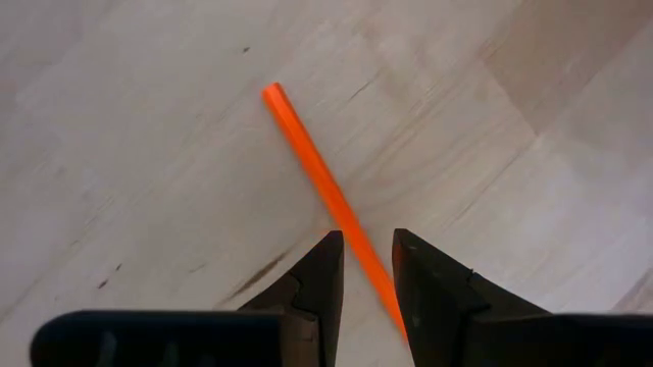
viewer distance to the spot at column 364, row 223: 134 millimetres
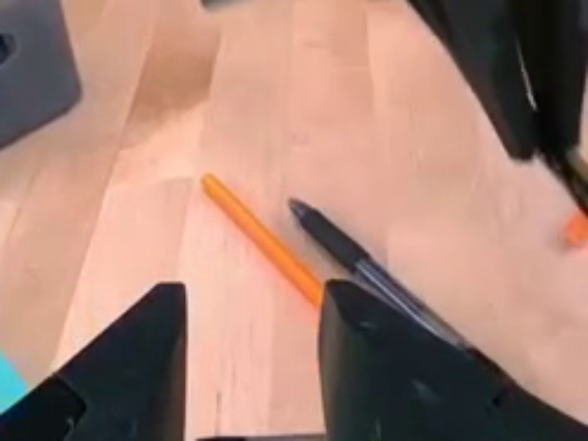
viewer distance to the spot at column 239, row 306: 332 millimetres
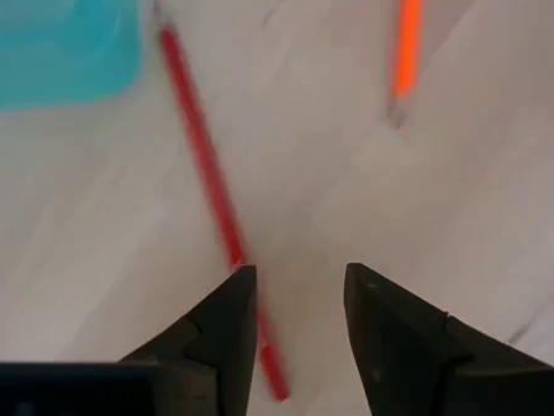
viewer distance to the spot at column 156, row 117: 168 millimetres
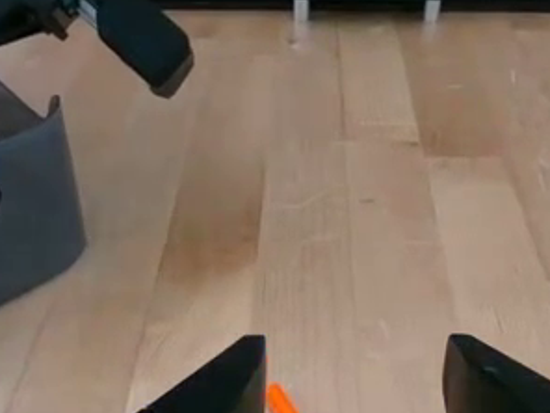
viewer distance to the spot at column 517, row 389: 77 millimetres
